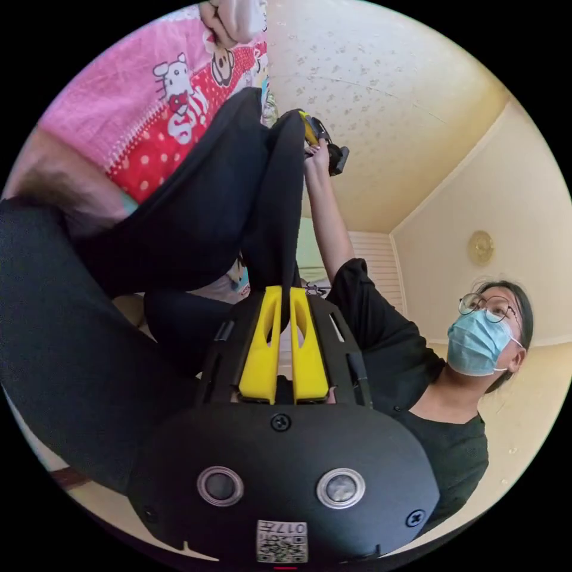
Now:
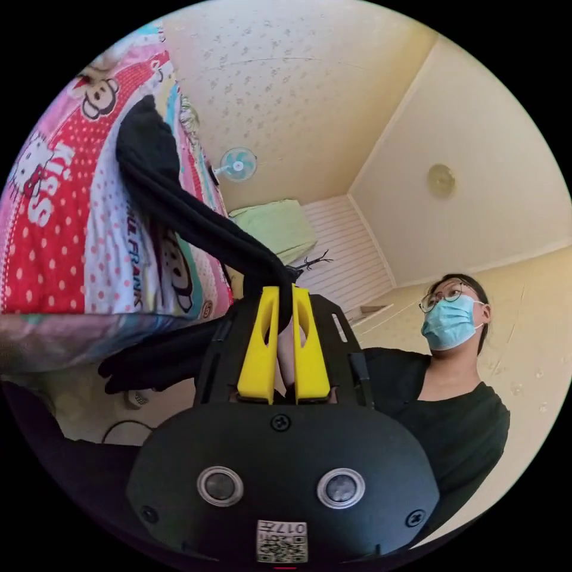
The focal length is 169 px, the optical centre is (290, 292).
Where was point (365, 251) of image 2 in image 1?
[390, 293]
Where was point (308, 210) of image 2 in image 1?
[351, 237]
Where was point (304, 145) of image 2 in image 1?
[365, 176]
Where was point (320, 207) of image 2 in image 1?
[361, 238]
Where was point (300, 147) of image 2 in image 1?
[360, 177]
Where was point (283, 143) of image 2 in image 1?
[347, 168]
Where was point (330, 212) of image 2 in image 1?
[369, 246]
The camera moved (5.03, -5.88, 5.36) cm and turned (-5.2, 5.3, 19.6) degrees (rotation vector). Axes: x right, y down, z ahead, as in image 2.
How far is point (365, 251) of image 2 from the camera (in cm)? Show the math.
Match in image 1: (390, 293)
Lens distortion: too large to triangulate
Estimated depth ≈ 273.5 cm
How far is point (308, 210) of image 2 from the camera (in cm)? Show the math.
Match in image 1: (351, 237)
Lens distortion: too large to triangulate
Estimated depth ≈ 270.0 cm
